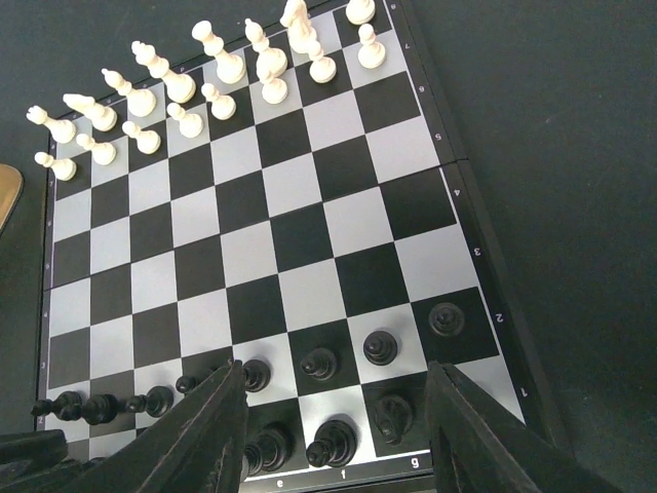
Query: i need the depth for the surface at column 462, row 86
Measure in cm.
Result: approx. 22.9 cm
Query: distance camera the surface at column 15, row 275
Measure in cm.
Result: approx. 29.5 cm
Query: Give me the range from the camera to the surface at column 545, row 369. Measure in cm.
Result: approx. 17.9 cm
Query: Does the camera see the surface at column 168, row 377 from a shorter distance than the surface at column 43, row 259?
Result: yep
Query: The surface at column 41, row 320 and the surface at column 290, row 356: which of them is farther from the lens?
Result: the surface at column 41, row 320
